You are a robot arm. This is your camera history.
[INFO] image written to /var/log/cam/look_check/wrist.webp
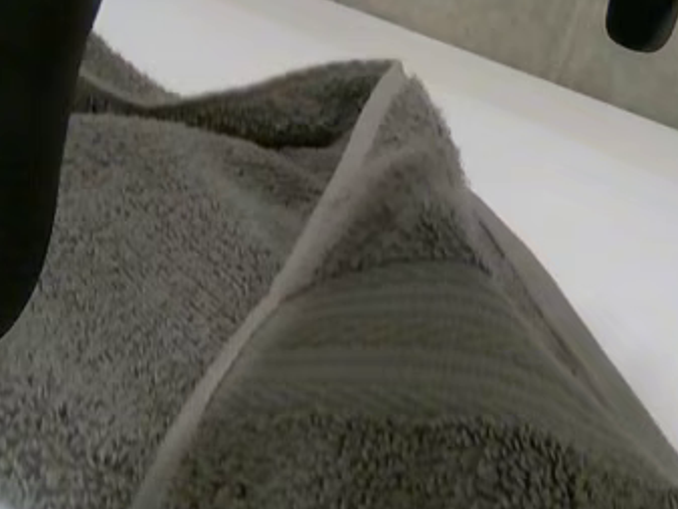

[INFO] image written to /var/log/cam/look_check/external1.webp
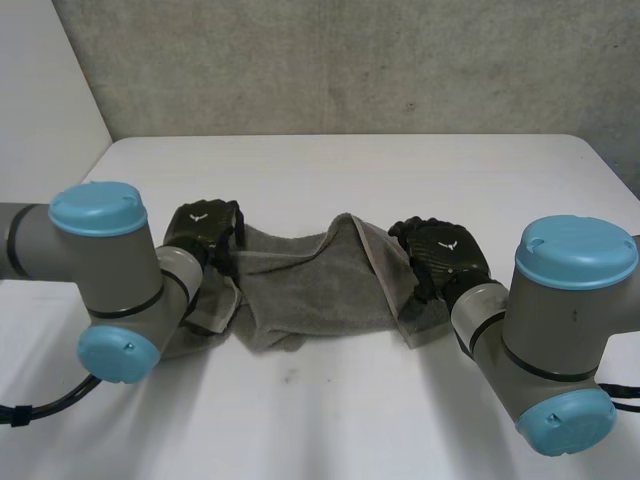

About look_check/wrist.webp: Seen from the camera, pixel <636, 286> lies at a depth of 384 mm.
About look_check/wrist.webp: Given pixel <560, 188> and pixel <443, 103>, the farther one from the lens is pixel <443, 103>.
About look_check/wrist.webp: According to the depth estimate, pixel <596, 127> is 596 mm from the camera.
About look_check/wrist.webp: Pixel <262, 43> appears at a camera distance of 632 mm.
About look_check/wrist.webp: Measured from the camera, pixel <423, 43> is 709 mm away.
